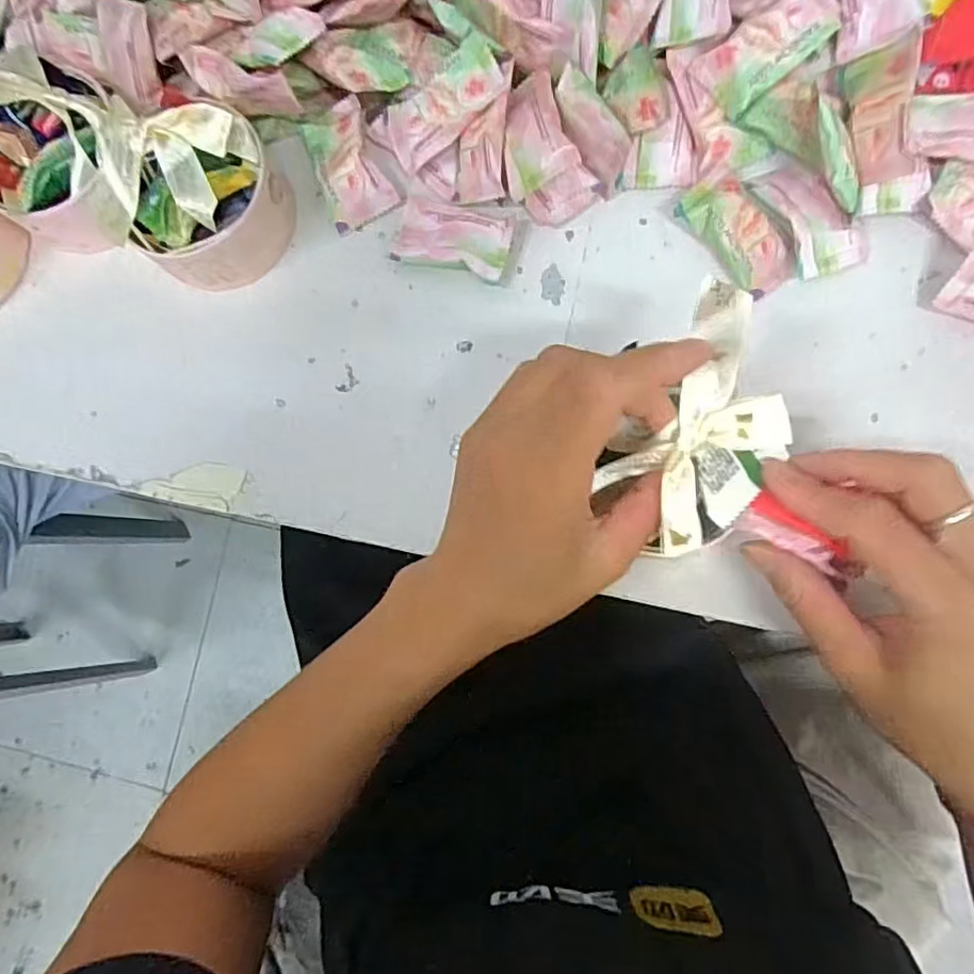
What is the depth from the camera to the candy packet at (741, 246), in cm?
31.8
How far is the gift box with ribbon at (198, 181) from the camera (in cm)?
32.4
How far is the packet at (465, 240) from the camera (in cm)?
33.8
